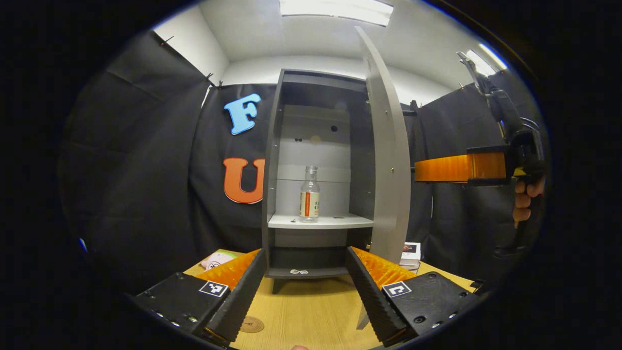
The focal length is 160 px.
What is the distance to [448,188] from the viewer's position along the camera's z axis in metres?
0.852

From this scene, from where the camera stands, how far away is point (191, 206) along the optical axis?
758 mm

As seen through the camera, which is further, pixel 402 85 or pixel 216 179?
pixel 402 85

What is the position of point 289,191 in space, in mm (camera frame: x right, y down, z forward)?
(-92, 81, 695)

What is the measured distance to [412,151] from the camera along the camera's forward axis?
1.044m

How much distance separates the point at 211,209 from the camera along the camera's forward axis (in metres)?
0.811

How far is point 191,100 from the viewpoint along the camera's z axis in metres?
0.710

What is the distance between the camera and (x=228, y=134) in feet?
2.947

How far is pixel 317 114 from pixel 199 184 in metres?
0.803

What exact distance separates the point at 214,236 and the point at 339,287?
0.792 metres

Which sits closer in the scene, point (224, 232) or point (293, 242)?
point (293, 242)

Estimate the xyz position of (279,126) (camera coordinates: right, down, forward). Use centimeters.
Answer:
(-12.3, -21.7, 60.5)

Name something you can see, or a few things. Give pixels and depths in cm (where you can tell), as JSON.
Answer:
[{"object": "wooden table", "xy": [313, 309]}, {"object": "pink soft toy", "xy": [217, 259], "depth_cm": 48.5}, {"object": "grey cabinet", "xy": [313, 96], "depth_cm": 62.7}, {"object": "clear bottle", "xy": [308, 200]}, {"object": "round brown coaster", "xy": [251, 324]}]

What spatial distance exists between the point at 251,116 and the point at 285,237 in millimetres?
841

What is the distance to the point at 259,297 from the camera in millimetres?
419

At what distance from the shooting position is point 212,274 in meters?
0.078

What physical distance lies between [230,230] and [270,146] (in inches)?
27.31

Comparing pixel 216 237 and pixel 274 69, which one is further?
pixel 274 69
